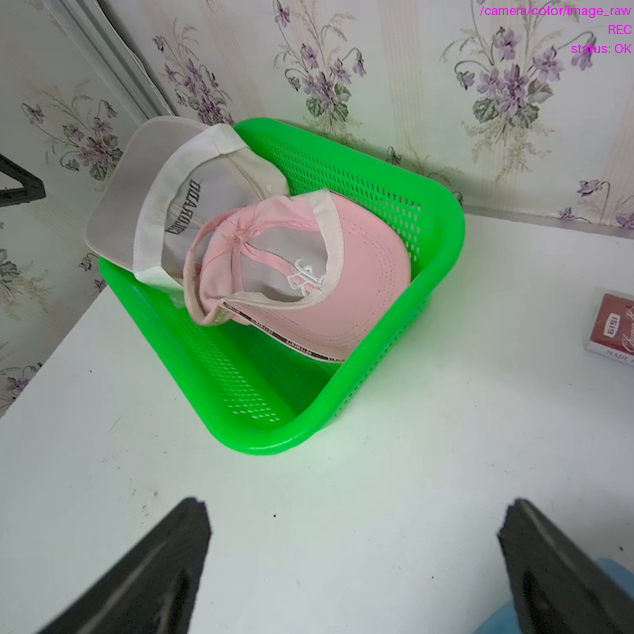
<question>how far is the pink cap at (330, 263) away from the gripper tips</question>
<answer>~33 centimetres</answer>
